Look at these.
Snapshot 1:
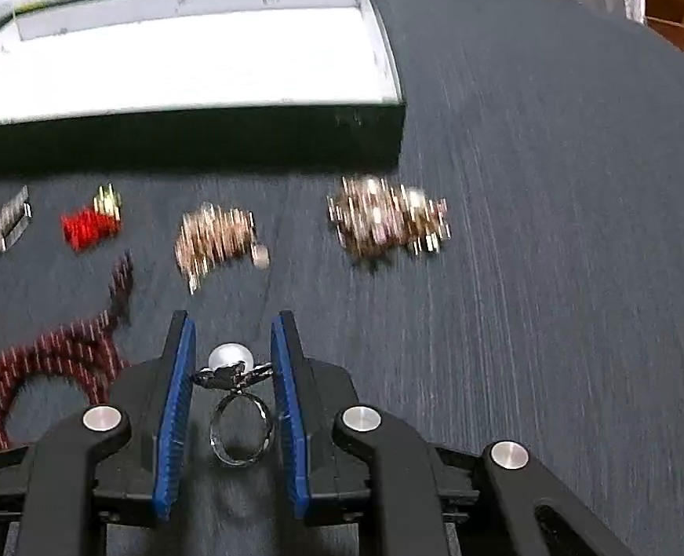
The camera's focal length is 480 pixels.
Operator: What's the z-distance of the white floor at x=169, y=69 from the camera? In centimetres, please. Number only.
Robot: 28.9
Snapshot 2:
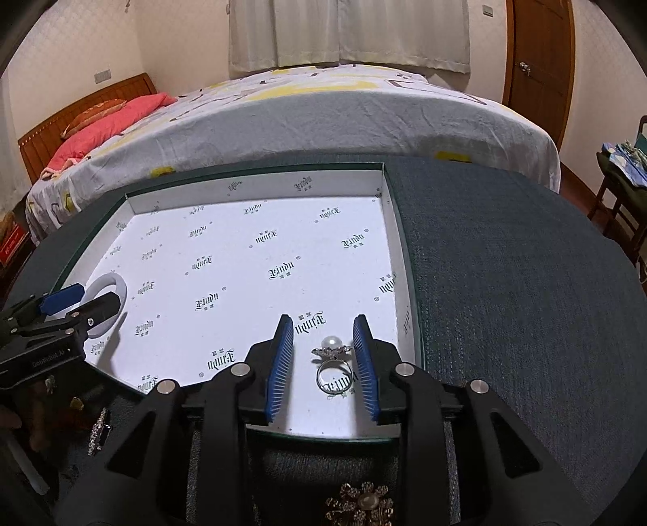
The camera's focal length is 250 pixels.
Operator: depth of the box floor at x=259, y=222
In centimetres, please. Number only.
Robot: 21.7
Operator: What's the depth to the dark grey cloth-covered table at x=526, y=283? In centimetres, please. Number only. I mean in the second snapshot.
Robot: 15.2
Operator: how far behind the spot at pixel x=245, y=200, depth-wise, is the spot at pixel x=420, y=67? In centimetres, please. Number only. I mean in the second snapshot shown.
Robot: 95.0
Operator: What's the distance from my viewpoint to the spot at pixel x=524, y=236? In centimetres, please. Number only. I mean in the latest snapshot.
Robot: 19.1
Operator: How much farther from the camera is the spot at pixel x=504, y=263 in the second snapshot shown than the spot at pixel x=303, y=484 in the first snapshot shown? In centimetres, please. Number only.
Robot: 10.0
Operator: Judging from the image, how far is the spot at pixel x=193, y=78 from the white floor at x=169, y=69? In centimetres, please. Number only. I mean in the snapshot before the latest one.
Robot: 2.5
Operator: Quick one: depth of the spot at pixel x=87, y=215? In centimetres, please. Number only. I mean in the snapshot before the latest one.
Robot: 19.2
